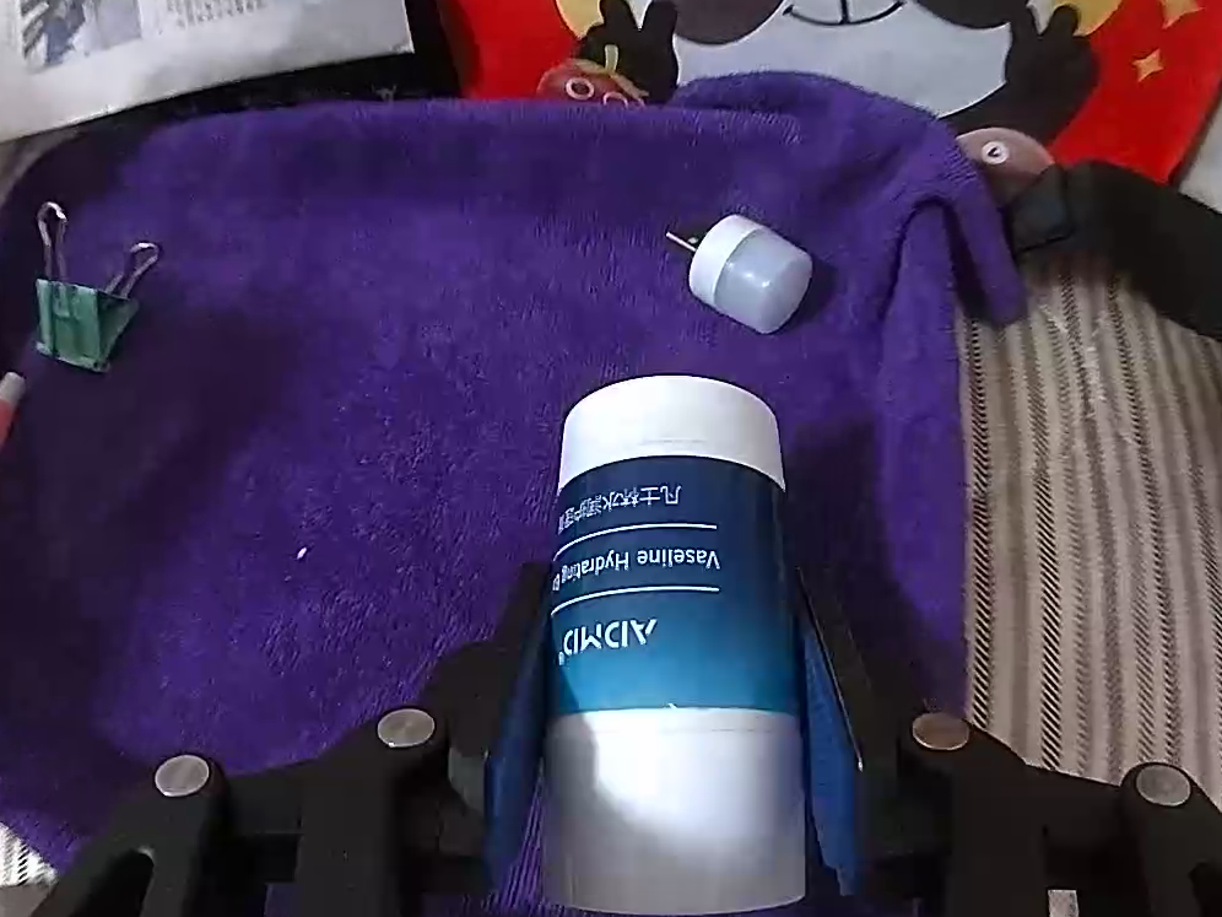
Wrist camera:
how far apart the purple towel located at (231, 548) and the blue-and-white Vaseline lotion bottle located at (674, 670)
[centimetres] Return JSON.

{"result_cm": 13.0}

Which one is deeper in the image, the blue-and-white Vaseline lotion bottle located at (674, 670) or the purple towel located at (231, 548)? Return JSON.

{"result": "purple towel"}

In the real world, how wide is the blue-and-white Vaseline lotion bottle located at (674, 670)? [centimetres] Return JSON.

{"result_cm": 3.3}

